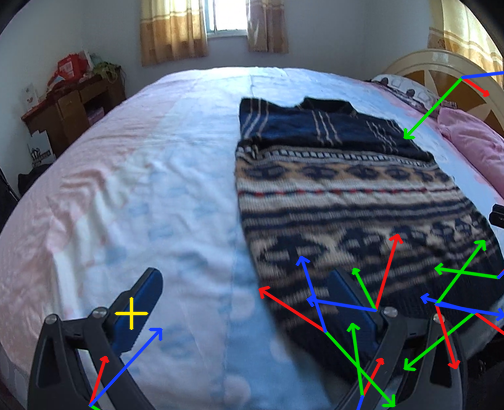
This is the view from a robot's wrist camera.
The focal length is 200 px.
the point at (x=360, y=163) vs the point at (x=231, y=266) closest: point at (x=231, y=266)
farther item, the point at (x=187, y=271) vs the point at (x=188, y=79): point at (x=188, y=79)
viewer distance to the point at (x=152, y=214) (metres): 0.224
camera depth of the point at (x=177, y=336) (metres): 0.131
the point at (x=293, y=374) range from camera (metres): 0.111
